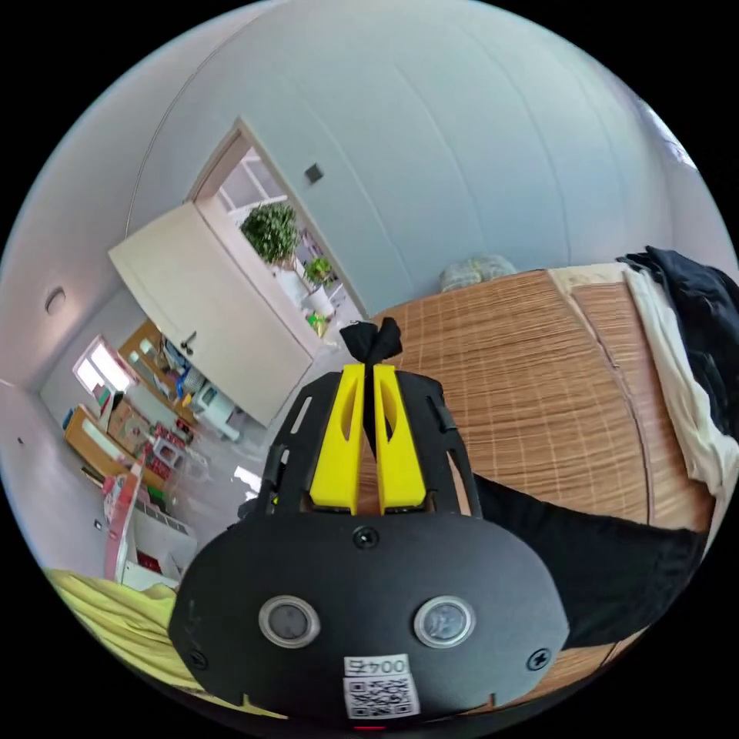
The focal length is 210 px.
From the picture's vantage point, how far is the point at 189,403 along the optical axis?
6.794ft

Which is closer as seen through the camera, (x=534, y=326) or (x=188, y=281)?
(x=534, y=326)

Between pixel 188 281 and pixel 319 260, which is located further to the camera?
pixel 319 260

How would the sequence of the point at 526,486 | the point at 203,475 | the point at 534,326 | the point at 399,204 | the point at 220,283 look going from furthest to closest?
the point at 203,475 > the point at 220,283 > the point at 399,204 > the point at 534,326 > the point at 526,486

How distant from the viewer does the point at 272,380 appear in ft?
7.447

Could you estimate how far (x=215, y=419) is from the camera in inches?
83.77

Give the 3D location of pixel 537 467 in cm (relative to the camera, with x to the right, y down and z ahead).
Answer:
(37.6, 21.0, 38.0)

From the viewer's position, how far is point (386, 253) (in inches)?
60.13

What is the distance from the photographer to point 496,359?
2.088ft

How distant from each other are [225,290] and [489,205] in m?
2.390

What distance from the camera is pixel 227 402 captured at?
7.418 ft

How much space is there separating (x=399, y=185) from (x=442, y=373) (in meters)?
1.328

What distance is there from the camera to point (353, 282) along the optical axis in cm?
178.5

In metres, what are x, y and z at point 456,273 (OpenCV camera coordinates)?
(0.508, -0.626, 1.182)

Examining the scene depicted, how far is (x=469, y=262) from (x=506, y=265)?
260mm

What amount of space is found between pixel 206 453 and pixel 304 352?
213.1 cm

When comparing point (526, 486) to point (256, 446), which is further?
point (256, 446)

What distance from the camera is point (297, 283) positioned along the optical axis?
10.394 feet

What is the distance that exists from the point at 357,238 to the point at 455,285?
0.884 m

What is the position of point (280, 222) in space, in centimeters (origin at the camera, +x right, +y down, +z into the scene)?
(-127.3, -209.7, 234.7)

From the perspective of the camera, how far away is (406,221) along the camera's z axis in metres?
1.298

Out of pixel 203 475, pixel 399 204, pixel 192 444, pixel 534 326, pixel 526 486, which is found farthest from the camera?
pixel 192 444

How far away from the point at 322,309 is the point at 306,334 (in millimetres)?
721
